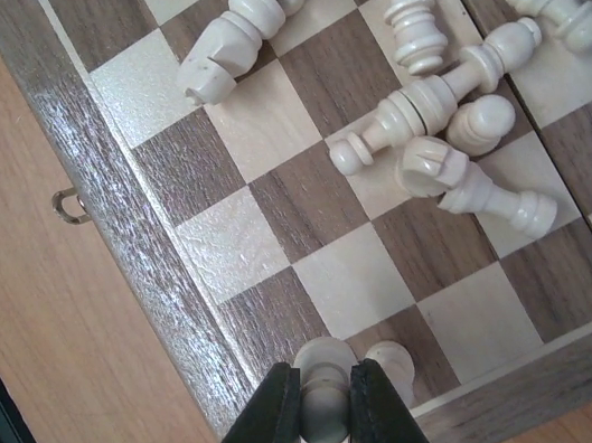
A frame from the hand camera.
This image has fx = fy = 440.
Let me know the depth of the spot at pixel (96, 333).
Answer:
approx. 187 mm
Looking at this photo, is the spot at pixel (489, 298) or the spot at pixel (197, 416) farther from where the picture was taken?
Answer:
the spot at pixel (197, 416)
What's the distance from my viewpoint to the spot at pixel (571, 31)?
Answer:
approx. 118 mm
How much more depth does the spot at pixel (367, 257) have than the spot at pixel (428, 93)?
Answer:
approx. 20 mm
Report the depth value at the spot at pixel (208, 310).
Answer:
approx. 152 mm
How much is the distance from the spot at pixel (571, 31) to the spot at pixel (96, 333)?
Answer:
approx. 201 mm
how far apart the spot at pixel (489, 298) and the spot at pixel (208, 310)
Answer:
approx. 93 mm
